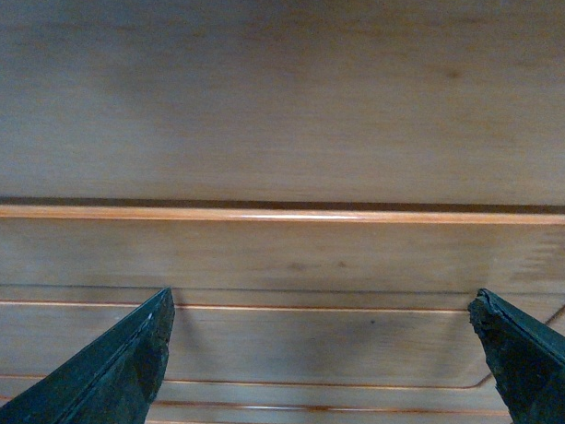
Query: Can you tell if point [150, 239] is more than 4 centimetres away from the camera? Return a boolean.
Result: True
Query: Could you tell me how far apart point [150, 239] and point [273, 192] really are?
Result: About 3.4 centimetres, straight-line.
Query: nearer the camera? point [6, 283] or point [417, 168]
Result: Point [417, 168] is closest.
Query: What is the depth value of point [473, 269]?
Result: Roughly 9.2 centimetres from the viewpoint.
